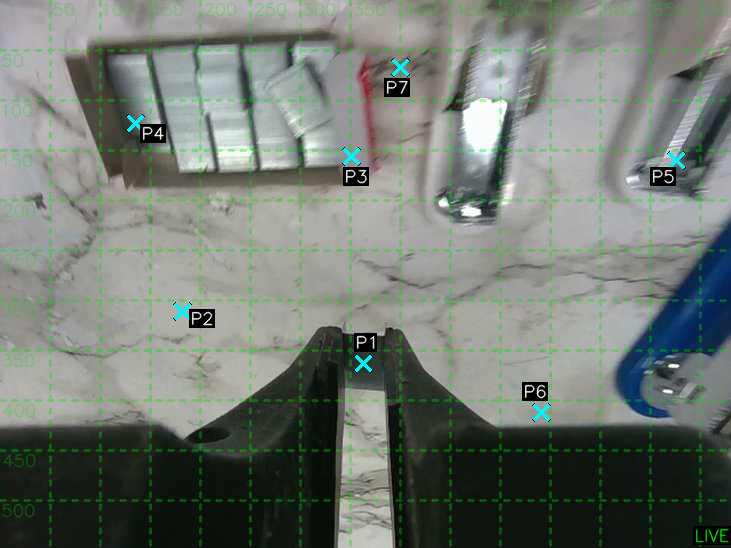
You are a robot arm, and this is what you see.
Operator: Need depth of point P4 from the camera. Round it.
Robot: around 15 centimeters
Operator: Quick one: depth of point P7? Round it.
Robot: around 14 centimeters
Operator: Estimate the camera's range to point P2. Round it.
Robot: around 19 centimeters
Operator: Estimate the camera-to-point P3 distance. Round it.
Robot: around 15 centimeters
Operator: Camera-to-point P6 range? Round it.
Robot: around 20 centimeters
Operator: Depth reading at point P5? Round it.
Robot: around 14 centimeters
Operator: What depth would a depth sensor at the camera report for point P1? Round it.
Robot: around 15 centimeters
